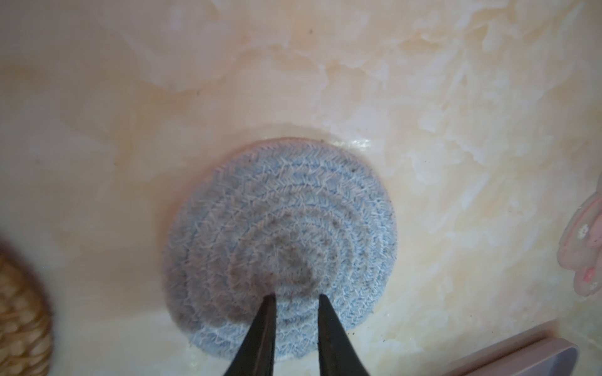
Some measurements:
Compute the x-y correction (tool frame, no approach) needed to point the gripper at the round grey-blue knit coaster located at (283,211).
You'd go 0.4 cm left and 3.8 cm up.

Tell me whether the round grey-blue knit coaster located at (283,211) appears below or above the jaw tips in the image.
In the image, the round grey-blue knit coaster located at (283,211) is above the jaw tips.

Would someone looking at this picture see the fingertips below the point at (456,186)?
Yes.

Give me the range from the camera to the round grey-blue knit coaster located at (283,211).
Depth: 8.8 cm.

